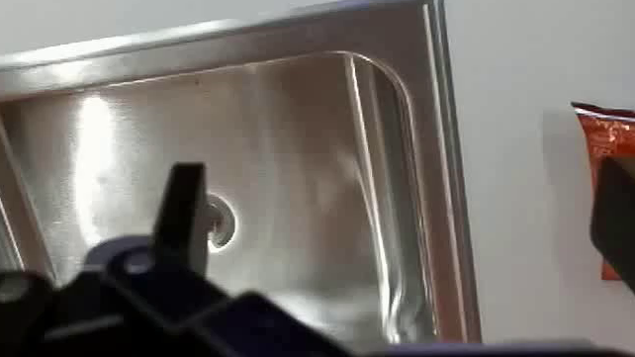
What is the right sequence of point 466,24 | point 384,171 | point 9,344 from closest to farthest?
point 9,344 < point 466,24 < point 384,171

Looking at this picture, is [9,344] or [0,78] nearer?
[9,344]

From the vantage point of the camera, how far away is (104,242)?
0.635 metres

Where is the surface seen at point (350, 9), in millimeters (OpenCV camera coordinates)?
(22, -112, 474)

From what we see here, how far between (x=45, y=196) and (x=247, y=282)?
20.3 cm

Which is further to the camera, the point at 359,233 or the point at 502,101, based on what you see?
the point at 359,233

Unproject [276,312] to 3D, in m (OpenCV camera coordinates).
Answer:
(-0.006, 0.018, 0.097)

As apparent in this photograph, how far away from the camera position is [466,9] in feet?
1.552

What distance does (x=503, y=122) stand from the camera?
1.653 feet

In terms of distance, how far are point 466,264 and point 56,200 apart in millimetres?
369

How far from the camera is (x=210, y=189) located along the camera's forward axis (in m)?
0.645

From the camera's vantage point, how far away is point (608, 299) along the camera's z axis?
0.558 m

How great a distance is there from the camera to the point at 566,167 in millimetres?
516

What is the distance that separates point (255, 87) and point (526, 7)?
22.8cm

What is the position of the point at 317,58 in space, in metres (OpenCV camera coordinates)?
(0.000, -0.097, 0.579)

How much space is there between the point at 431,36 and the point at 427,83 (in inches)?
1.28

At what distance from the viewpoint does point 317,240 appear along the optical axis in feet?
2.161

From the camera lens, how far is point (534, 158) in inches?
20.22

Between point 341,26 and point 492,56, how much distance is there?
101mm

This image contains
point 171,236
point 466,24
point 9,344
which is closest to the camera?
point 9,344

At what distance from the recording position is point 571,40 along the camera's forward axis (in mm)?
477

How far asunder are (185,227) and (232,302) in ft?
0.106

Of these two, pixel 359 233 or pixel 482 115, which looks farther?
pixel 359 233
